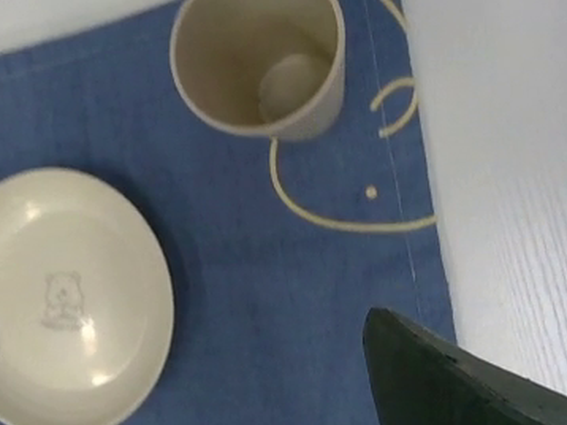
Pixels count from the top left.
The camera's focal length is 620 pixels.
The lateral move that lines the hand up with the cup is 4 centimeters right.
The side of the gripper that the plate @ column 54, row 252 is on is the left.
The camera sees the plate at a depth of 48 centimeters.
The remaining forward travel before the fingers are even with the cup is 25 centimeters.
